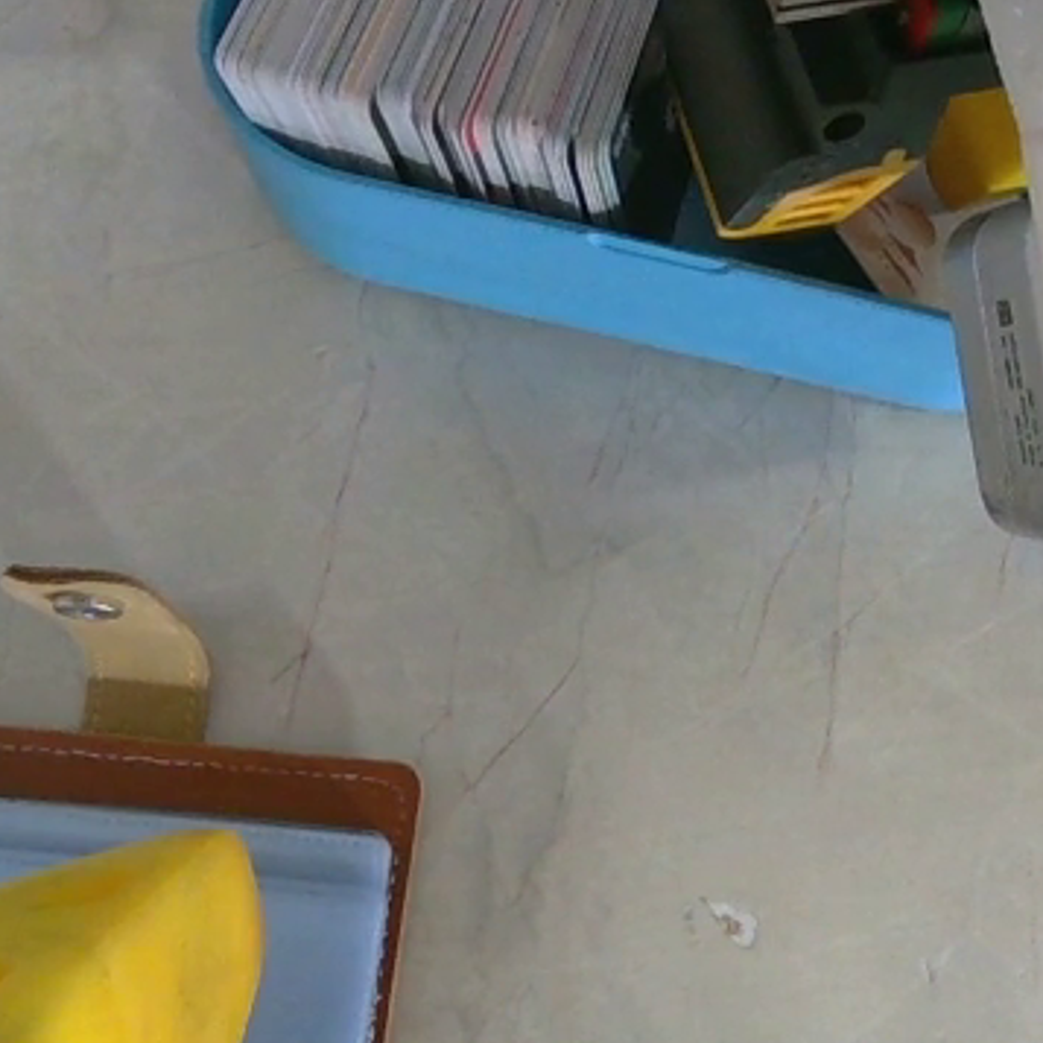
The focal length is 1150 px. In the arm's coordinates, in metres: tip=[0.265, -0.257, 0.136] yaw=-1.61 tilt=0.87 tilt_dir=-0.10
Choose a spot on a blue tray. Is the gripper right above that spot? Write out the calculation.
Blue tray: at (635, 296)
Spot straight below the gripper: (632, 929)
Gap right in the picture ≈ -0.001 m
Gap up in the picture ≈ 0.108 m
Picture right, in the arm's axes = (cos(yaw), sin(yaw)) = (cos(-1.61), sin(-1.61)) = (-0.039, -0.999)
Picture up, in the arm's axes = (-sin(yaw), cos(yaw)) = (0.999, -0.039)
Move = gap right × picture right + gap up × picture up = -0.001 × (-0.039, -0.999) + 0.108 × (0.999, -0.039) = (0.108, -0.003) m
Goal = tip + move = (0.265, -0.257) + (0.108, -0.003) = (0.373, -0.260) m
Distance to move = √(0.108² + (-0.003)²) = 0.108 m
Lined up (within 0.02 m)? 0.108 ≥ 0.02, so no
